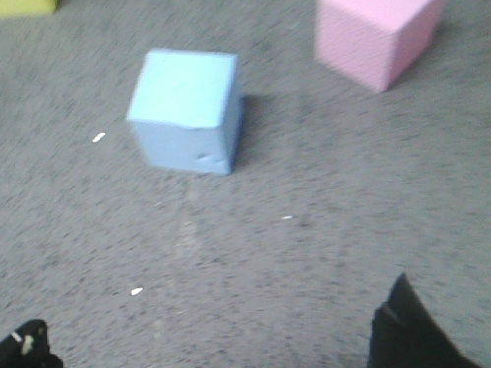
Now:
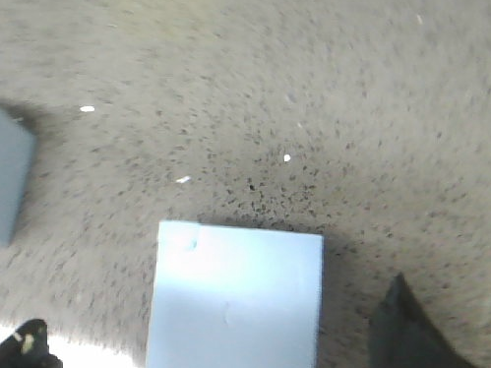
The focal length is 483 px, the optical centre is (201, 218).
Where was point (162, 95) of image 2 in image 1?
[22, 58]
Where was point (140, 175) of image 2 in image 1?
[4, 97]
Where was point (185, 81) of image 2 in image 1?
[35, 49]
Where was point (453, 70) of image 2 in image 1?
[185, 25]
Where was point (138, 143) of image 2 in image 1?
[5, 81]
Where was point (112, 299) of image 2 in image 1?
out of view
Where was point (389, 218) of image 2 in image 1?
hidden
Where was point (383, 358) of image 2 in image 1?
on the gripper
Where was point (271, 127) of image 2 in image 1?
[81, 64]
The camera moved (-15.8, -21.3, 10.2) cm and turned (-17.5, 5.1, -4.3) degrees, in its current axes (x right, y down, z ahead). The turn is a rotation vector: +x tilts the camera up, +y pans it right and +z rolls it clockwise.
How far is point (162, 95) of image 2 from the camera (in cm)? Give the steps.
Same point in image 1: (22, 58)
Lens distortion: small
With the camera's turn undone = (22, 58) rotated by (17.5, -5.1, 4.3) degrees = (-45, -162)
Disparity in y = -162 - 95 = -257 px
Pixels from centre = -162 - 218 = -380 px
Depth = (focal length · move down - pixels from centre · move ahead) / disparity = (483 · (-21.3) - (-380) · 10.2) / (-257) = (-10287.9 - (-3876)) / (-257) = -6411.9 / (-257) = 24.9 cm
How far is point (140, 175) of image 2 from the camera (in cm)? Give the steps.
Same point in image 1: (4, 97)
Lens distortion: small
With the camera's turn undone = (4, 97) rotated by (17.5, -5.1, 4.3) degrees = (-65, -109)
Disparity in y = -109 - 175 = -284 px
Pixels from centre = -109 - 218 = -327 px
Depth = (focal length · move down - pixels from centre · move ahead) / disparity = (483 · (-21.3) - (-327) · 10.2) / (-284) = (-10287.9 - (-3335.4)) / (-284) = -6952.5 / (-284) = 24.5 cm
